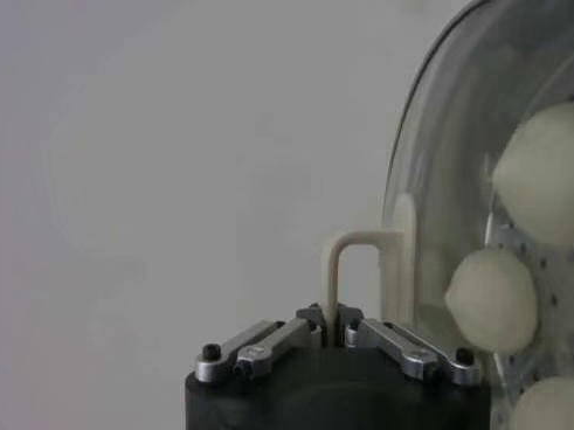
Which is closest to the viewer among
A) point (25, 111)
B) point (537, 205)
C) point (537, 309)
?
point (537, 205)

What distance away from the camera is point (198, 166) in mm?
476

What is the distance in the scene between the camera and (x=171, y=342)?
1.559 ft

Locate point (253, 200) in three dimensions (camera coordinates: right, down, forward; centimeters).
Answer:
(-4.1, -1.8, 47.9)

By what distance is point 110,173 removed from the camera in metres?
0.470

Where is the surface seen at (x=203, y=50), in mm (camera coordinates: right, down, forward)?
(-101, -200, 476)

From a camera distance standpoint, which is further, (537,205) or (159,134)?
(159,134)

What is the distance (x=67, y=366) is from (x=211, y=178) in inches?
10.99

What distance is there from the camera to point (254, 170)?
479 mm

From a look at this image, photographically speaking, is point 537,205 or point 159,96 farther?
point 159,96

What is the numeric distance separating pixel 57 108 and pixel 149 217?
6.48 inches

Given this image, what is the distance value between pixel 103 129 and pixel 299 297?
0.311 metres

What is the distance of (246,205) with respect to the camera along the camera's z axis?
1.571 ft

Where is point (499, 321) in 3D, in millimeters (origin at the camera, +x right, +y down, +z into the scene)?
(148, 74, 256)

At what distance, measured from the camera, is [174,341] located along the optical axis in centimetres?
47.6

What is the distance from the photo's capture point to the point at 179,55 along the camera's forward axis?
0.474m

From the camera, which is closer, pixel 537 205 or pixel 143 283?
pixel 537 205

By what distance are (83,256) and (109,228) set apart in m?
0.044

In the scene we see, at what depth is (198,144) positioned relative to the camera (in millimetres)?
476

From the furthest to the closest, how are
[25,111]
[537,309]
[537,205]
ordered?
1. [25,111]
2. [537,309]
3. [537,205]

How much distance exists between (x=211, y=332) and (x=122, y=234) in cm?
15.9

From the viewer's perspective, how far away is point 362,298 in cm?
48.6

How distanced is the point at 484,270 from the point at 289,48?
353 millimetres
